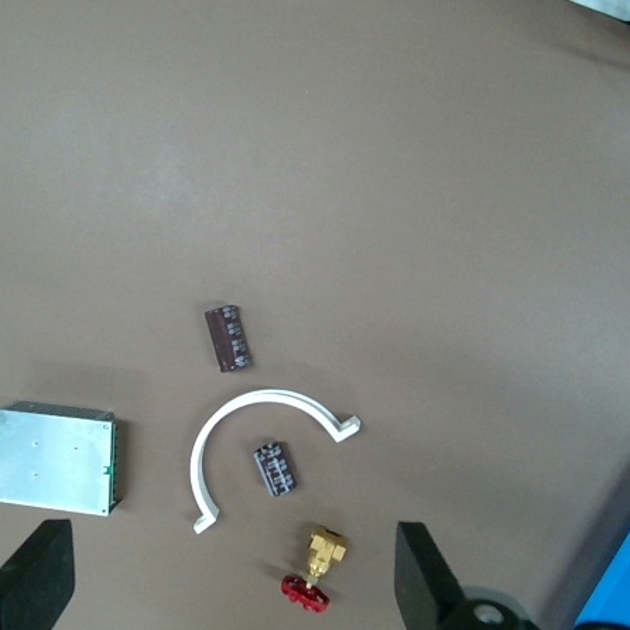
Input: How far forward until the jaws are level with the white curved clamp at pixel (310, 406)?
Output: 36.1 centimeters
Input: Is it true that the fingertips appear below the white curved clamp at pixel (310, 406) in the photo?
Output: Yes
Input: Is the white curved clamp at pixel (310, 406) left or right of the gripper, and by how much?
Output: Right: 4.9 centimeters
